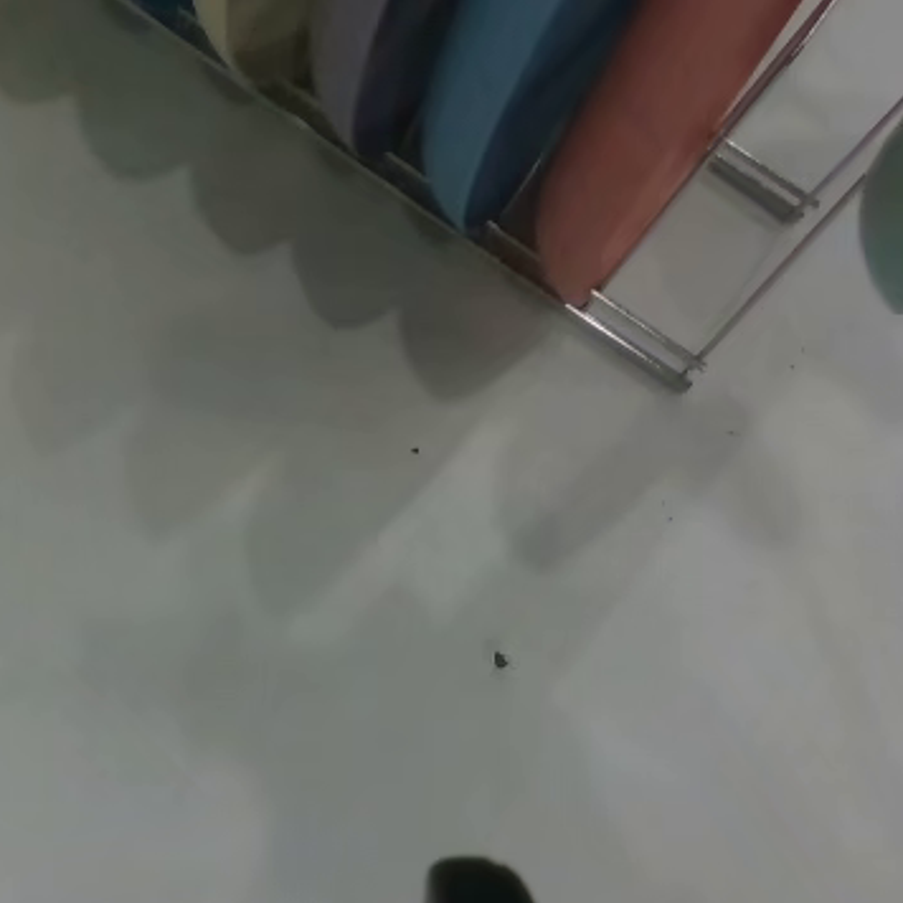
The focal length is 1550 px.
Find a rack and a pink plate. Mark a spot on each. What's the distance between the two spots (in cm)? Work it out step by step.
Rack: pixel (645, 348), depth: about 48.6 cm
Pink plate: pixel (660, 130), depth: about 34.7 cm
Gap across the image: about 4.2 cm
Depth gap = 48.6 - 34.7 = 13.9 cm
Distance = sqrt(gap across the image^2 + depth gap^2) = sqrt(4.2^2 + 13.9^2) = 14.5 cm
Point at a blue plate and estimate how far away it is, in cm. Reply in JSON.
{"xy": [508, 92], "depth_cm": 33.1}
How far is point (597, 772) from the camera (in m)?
0.426
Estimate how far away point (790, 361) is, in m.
0.501
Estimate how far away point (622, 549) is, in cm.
45.6
